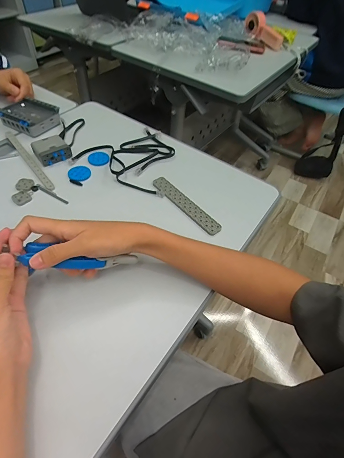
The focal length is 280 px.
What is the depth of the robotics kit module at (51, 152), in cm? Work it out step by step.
Edges: (35, 156), (68, 145)
True size ≈ 6.4 cm
Size in pixels = sqrt((68 - 35)^2 + (156 - 145)^2) = 35 px
Distance from the camera = focal length * true size / size in pixels = 280 * 6.4 / 35 = 51.2 cm
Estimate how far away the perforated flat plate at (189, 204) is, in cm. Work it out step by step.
Edges: (155, 179), (218, 232)
True size ≈ 14.0 cm
Size in pixels = sqrt((218 - 155)^2 + (232 - 179)^2) = 82 px
Distance from the camera = focal length * true size / size in pixels = 280 * 14.0 / 82 = 47.8 cm
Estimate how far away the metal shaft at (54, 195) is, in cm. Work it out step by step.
Edges: (37, 185), (68, 203)
True size ≈ 6.0 cm
Size in pixels = sqrt((68 - 37)^2 + (203 - 185)^2) = 36 px
Distance from the camera = focal length * true size / size in pixels = 280 * 6.0 / 36 = 46.7 cm
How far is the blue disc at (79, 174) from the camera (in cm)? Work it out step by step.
Edges: (67, 173), (91, 173)
True size ≈ 4.2 cm
Size in pixels = 91 - 67 = 24 px
Distance from the camera = focal length * true size / size in pixels = 280 * 4.2 / 24 = 49.0 cm
